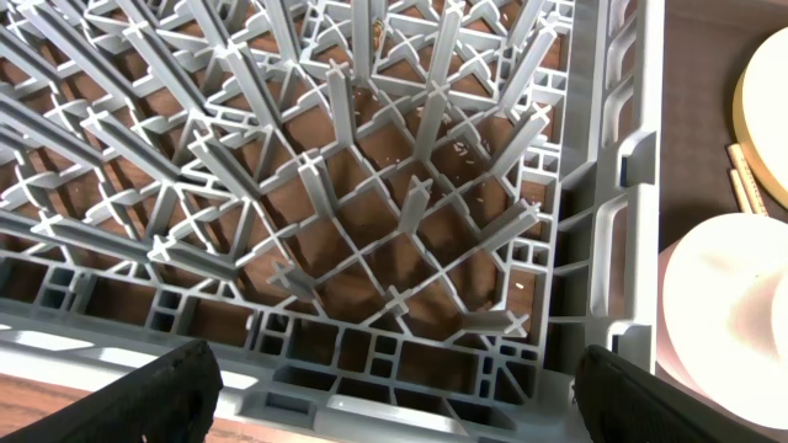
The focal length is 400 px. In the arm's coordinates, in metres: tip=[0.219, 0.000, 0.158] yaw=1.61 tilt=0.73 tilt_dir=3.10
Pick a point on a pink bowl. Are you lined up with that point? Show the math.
Pink bowl: pixel (727, 307)
Where the gripper would land if it went straight down: (376, 345)
Offset right in the picture ≈ 0.179 m
Offset up in the picture ≈ 0.021 m
Picture right, in the arm's axes = (cos(yaw), sin(yaw)) = (cos(1.61), sin(1.61)) = (-0.039, 0.999)
Picture up, in the arm's axes = (-sin(yaw), cos(yaw)) = (-0.999, -0.039)
Move = offset right × picture right + offset up × picture up = 0.179 × (-0.039, 0.999) + 0.021 × (-0.999, -0.039) = (-0.028, 0.178) m
New position = tip + move = (0.219, 0.000) + (-0.028, 0.178) = (0.191, 0.178) m
Distance to move = √((-0.028)² + 0.178²) = 0.180 m
Lined up (within 0.02 m)? 0.180 ≥ 0.02, so no
